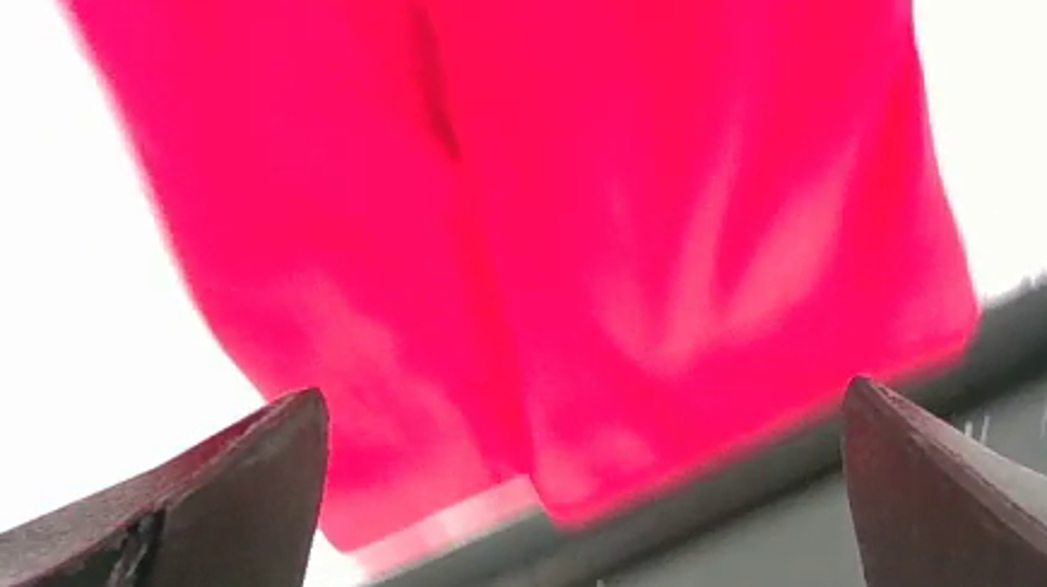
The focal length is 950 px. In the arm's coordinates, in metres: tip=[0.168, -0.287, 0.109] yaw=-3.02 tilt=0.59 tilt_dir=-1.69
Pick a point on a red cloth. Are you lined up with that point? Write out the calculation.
Red cloth: pixel (499, 32)
Where the gripper would land: (528, 261)
Error right in the picture ≈ -0.005 m
Error up in the picture ≈ 0.055 m
Picture right, in the arm's axes = (cos(yaw), sin(yaw)) = (cos(-3.02), sin(-3.02)) = (-0.993, -0.121)
Picture up, in the arm's axes = (-sin(yaw), cos(yaw)) = (0.121, -0.993)
Move = error right · picture right + error up · picture up = -0.005 · (-0.993, -0.121) + 0.055 · (0.121, -0.993) = (0.012, -0.054) m
New position = tip + move = (0.168, -0.287) + (0.012, -0.054) = (0.180, -0.341) m
Distance to move = √(0.012² + (-0.054)²) = 0.055 m
Lined up (within 0.02 m)? 0.055 ≥ 0.02, so no
